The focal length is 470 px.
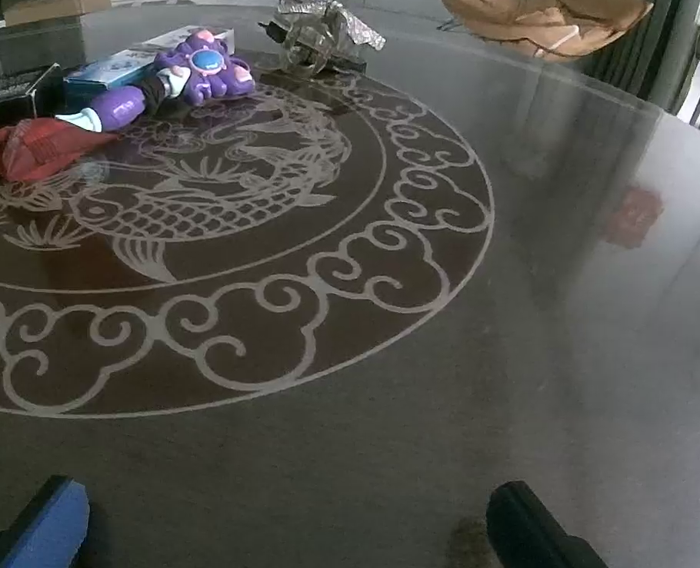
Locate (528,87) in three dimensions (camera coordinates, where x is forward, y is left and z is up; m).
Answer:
(0.373, -0.160, 0.176)

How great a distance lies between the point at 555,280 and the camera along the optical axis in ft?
0.593

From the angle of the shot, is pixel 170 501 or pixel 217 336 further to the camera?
pixel 217 336

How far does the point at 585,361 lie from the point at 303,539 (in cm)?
11.4

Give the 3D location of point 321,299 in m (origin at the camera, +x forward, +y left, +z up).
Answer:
(0.152, 0.009, -0.005)

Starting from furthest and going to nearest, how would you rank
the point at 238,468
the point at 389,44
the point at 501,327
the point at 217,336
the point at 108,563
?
the point at 389,44, the point at 501,327, the point at 217,336, the point at 238,468, the point at 108,563

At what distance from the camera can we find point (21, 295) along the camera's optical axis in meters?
0.134

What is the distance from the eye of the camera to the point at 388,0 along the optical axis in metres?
2.345

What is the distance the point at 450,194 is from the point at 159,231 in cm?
12.6

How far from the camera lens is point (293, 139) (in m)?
0.226

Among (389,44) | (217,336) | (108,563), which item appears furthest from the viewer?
(389,44)

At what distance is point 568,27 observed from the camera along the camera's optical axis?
1.429 metres

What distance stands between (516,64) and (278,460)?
18.32 inches

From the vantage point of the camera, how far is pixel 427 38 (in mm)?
436

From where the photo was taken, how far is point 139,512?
0.307 feet

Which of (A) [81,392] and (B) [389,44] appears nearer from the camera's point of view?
(A) [81,392]

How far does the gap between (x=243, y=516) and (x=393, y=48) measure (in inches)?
15.55

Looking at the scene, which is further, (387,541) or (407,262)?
(407,262)

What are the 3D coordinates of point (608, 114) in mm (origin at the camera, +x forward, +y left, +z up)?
(380, -246, 165)

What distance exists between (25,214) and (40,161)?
2.8 cm

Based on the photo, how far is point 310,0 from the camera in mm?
284

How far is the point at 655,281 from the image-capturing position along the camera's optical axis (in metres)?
0.198
